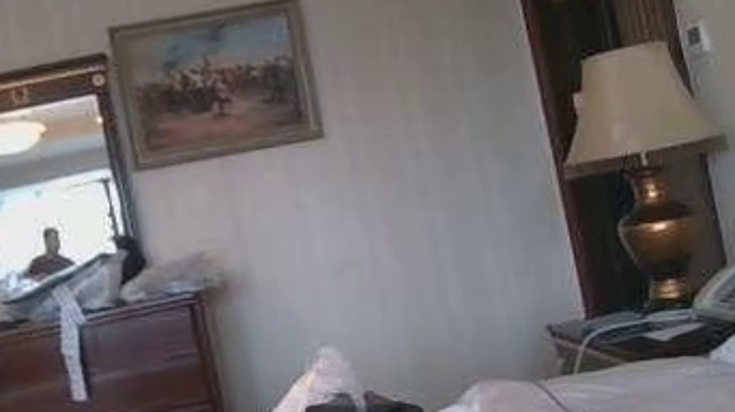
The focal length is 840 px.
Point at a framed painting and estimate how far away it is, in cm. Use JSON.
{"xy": [211, 84], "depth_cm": 357.8}
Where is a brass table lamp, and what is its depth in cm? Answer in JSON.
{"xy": [641, 121], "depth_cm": 224.3}
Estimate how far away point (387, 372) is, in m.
3.614
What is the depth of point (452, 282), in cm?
364.2
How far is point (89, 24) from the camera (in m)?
3.549
